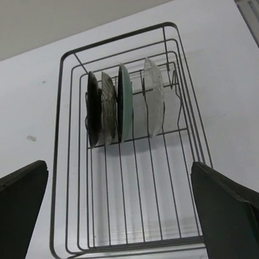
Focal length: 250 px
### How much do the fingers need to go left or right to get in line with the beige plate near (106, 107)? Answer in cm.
Estimate: 3.2 cm to the left.

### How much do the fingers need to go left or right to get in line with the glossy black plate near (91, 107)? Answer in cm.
Estimate: 5.7 cm to the left.

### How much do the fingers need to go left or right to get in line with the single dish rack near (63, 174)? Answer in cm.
Estimate: 13.3 cm to the left.

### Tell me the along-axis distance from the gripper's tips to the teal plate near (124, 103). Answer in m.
Roughly 0.232 m ahead of the tips.

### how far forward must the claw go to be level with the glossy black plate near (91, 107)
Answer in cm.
22.8 cm.

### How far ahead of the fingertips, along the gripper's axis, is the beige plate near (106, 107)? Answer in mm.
237 mm along the approach axis.

